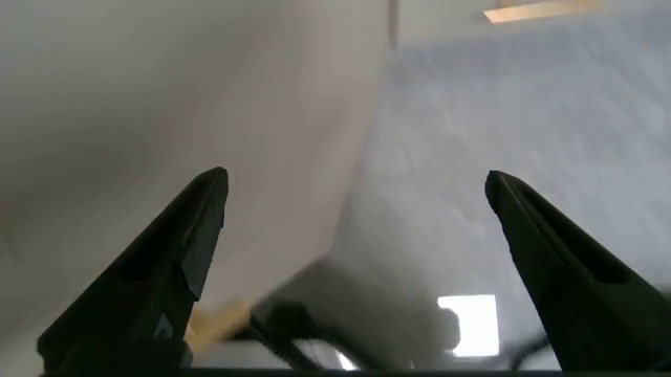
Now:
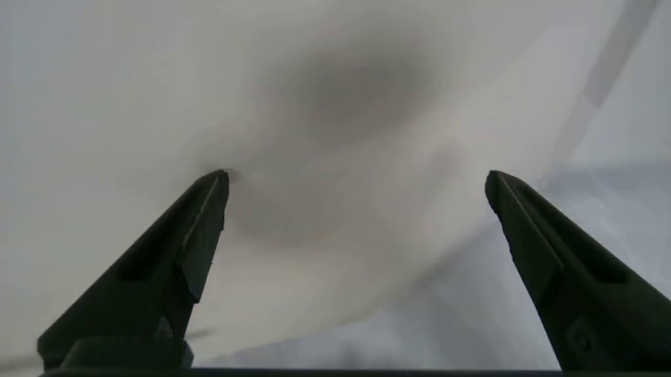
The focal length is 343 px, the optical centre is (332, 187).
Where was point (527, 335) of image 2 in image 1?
[371, 193]
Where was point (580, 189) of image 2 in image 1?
[411, 71]
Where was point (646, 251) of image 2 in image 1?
[452, 118]
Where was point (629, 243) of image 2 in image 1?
[442, 113]
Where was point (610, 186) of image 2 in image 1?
[432, 68]
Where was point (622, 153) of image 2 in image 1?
[430, 30]
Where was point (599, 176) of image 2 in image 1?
[425, 60]
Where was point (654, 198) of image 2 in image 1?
[460, 76]
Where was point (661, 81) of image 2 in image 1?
out of view
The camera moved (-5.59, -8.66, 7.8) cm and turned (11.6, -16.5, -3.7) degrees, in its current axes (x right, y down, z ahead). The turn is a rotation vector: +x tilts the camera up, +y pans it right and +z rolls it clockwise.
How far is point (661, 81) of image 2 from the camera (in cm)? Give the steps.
In image 1: out of view, so can't triangulate
Depth ≈ 30.1 cm
